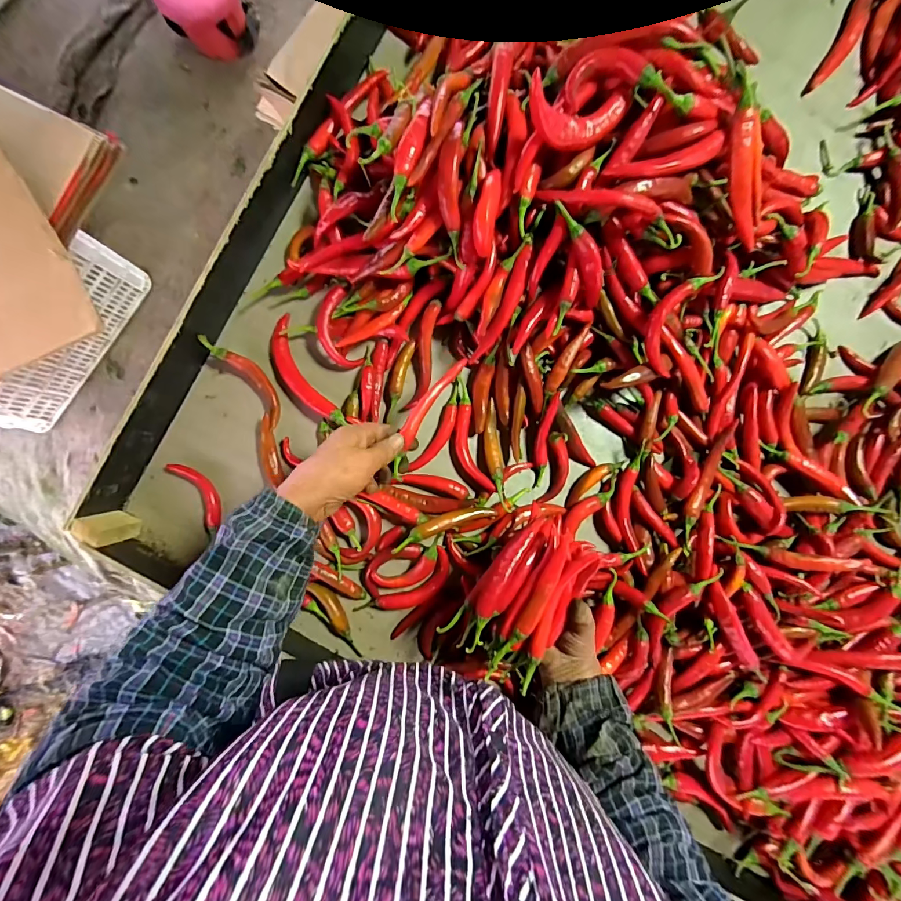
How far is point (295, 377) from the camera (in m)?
0.454
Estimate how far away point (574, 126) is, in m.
0.325
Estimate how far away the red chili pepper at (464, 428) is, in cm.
46.7
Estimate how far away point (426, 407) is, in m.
0.393
